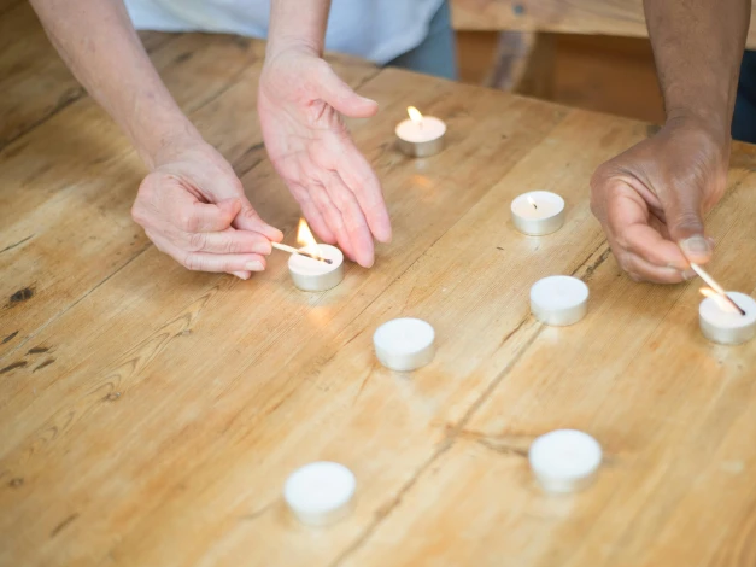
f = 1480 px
line length the white tealight candle @ (564, 460) to the aluminium candle cup @ (320, 492) = 13.3 cm.
width of the aluminium candle cup @ (320, 492) in scene = 3.9 cm.
the white tealight candle @ (564, 460) distance from lens = 80.4 cm.
